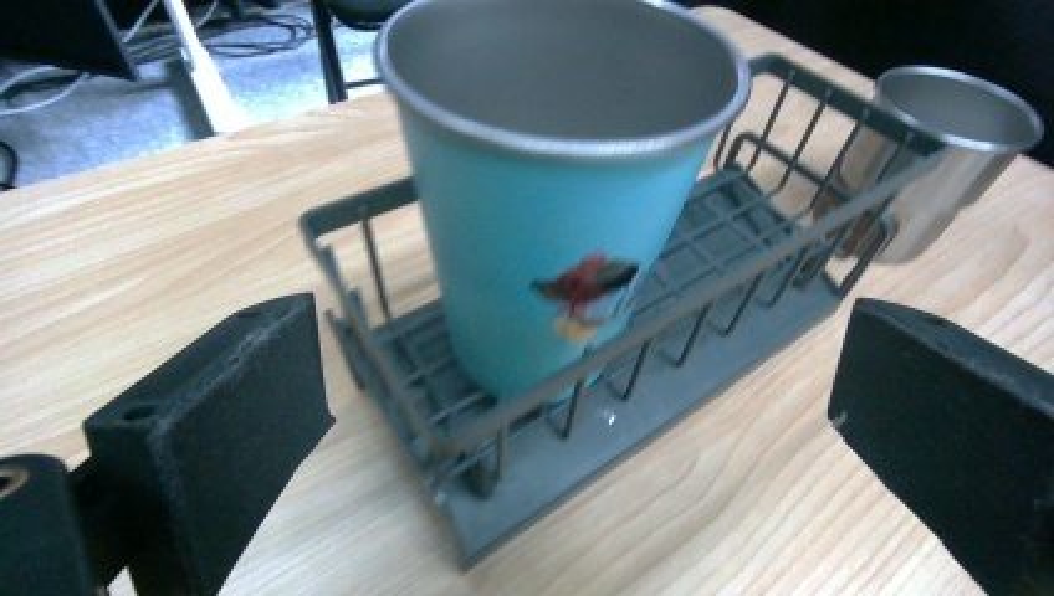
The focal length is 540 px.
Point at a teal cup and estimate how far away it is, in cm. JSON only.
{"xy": [568, 98], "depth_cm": 17.0}
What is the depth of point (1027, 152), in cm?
97.5
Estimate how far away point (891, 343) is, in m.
0.075
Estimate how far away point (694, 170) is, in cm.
11.8
